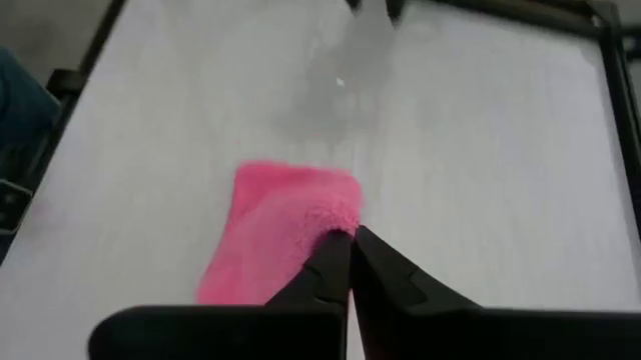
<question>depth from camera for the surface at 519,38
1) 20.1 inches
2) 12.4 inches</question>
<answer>1</answer>
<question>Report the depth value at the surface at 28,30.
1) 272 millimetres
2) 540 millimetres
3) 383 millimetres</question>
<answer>3</answer>
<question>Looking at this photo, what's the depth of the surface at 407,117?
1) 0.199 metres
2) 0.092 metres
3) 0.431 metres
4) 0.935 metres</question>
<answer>3</answer>
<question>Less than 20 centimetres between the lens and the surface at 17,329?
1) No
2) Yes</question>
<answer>1</answer>
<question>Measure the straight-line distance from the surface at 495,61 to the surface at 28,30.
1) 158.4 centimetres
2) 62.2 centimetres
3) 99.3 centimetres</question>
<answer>2</answer>
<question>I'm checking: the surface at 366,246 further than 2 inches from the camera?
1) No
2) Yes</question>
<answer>2</answer>
